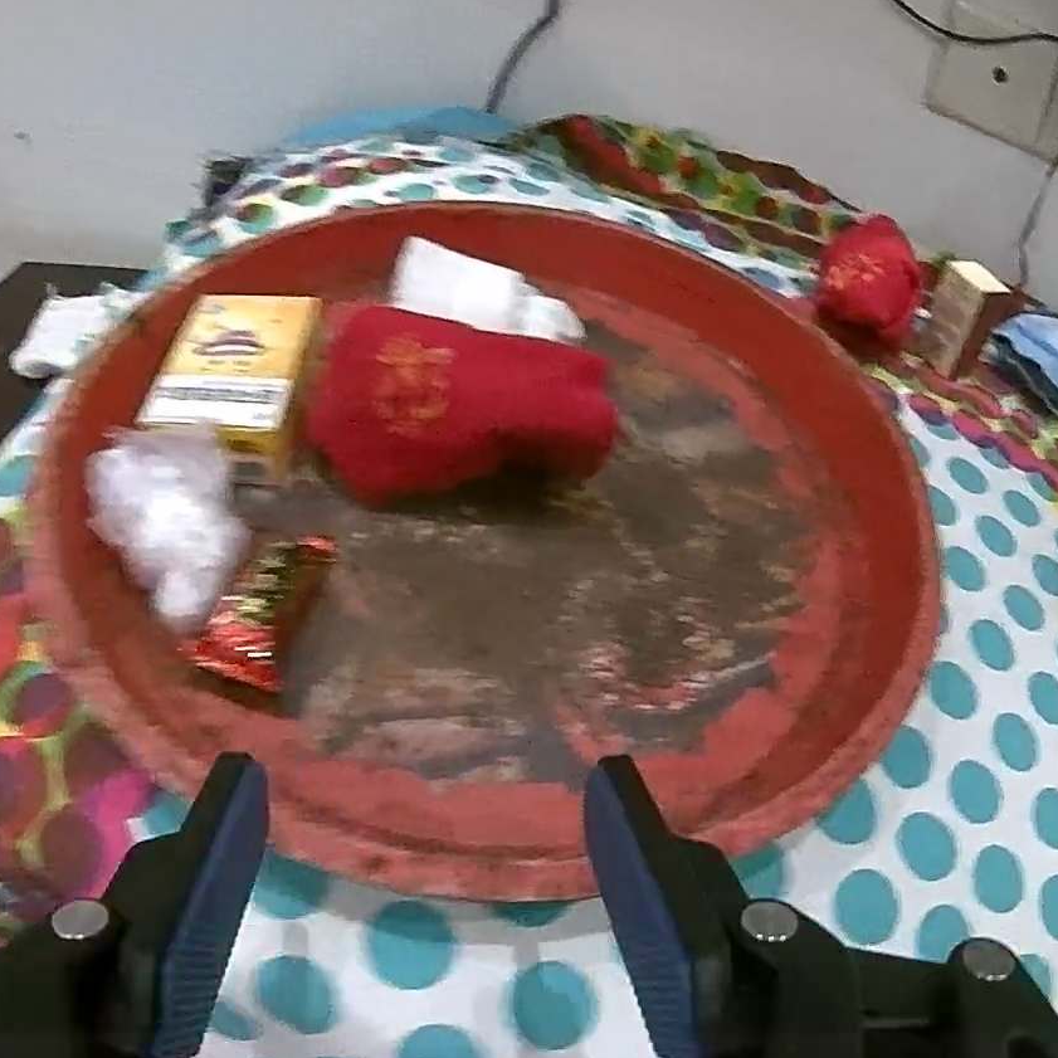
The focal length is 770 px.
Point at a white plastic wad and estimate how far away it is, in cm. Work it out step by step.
Position in the image: (167, 520)
Opposite edges: (120, 558), (229, 479)
Size in pixels = sqrt((229 - 120)**2 + (558 - 479)**2) = 135 px
Real size ~ 4.3 cm
Distance from the camera = focal length * real size / size in pixels = 770 * 4.3 / 135 = 24.5 cm
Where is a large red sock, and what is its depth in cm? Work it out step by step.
Position in the image: (463, 412)
Opposite edges: (310, 388), (612, 451)
Size in pixels = sqrt((612 - 310)**2 + (451 - 388)**2) = 309 px
Real size ~ 10.7 cm
Distance from the camera = focal length * real size / size in pixels = 770 * 10.7 / 309 = 26.7 cm
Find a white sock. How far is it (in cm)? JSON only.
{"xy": [473, 284], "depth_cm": 29.3}
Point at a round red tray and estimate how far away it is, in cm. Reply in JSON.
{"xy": [866, 500], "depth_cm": 27.3}
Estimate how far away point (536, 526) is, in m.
0.276
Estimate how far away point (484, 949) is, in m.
0.185
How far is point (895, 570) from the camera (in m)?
0.241
